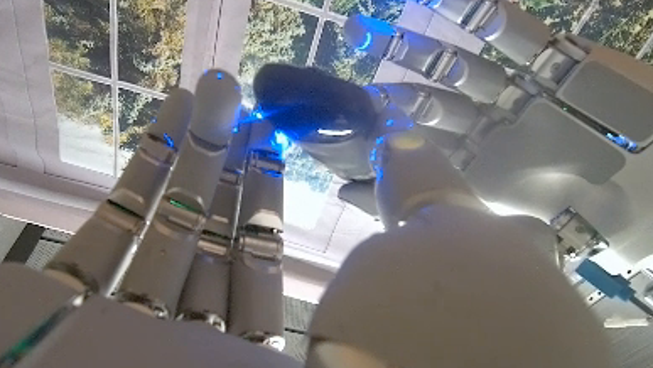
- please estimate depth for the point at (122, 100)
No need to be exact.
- 0.66 m
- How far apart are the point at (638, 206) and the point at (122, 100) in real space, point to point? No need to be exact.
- 0.71 m
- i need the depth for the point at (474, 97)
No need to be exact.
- 0.24 m
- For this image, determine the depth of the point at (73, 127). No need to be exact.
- 0.68 m
